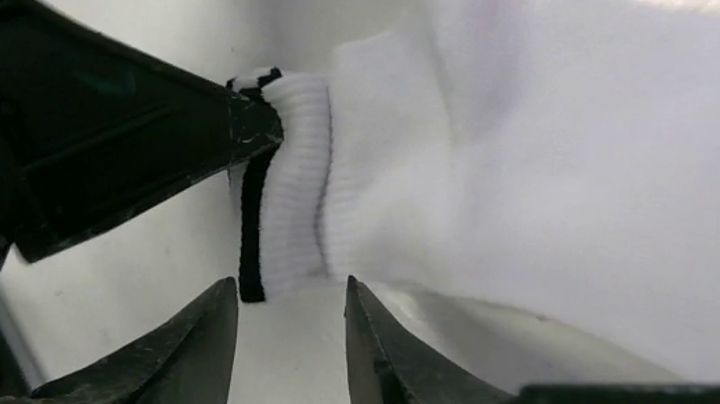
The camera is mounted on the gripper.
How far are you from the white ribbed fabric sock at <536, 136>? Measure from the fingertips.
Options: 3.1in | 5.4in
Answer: 3.1in
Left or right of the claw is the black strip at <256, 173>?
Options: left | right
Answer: left
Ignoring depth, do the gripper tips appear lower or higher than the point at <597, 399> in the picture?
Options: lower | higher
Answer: higher
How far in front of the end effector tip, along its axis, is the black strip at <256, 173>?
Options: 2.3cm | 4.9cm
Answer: 4.9cm
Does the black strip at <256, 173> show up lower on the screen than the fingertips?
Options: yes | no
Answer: no
